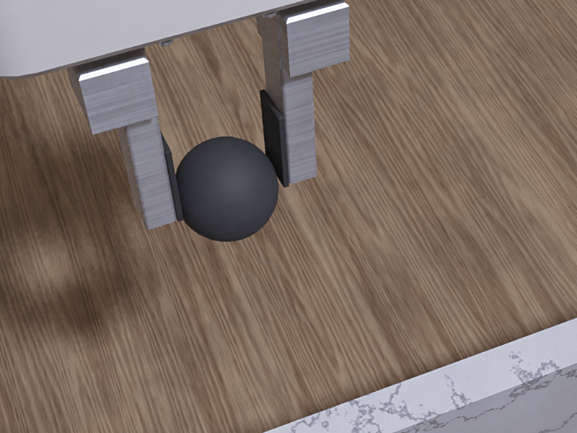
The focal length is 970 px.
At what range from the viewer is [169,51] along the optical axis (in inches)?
31.15

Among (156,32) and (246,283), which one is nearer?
(156,32)

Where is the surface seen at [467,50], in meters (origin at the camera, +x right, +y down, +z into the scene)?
(0.149, -0.138, 0.803)

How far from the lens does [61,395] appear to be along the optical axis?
61.0cm

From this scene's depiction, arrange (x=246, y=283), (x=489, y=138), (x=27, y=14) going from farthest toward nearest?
(x=489, y=138), (x=246, y=283), (x=27, y=14)

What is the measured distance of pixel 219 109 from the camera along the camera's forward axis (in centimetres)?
75.6

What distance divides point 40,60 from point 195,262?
1.322 ft

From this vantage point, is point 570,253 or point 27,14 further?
point 570,253

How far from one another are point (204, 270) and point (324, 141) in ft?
0.48

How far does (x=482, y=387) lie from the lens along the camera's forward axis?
0.43 m

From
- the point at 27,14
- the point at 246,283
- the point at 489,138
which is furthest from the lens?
the point at 489,138

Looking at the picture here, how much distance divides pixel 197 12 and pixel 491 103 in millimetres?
518

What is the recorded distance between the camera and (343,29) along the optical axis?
1.049 feet

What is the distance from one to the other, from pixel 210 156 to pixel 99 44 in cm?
8.0

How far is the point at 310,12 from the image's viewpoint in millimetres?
311

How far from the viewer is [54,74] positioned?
772mm

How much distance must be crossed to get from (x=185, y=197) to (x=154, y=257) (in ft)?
1.08

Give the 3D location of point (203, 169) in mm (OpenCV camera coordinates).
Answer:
(-31, -17, 348)

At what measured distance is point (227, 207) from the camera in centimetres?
34.7

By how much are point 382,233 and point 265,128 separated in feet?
1.12

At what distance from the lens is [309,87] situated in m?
0.34

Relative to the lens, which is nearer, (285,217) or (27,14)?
(27,14)

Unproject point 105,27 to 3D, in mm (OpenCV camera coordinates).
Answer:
(-52, -54, 278)
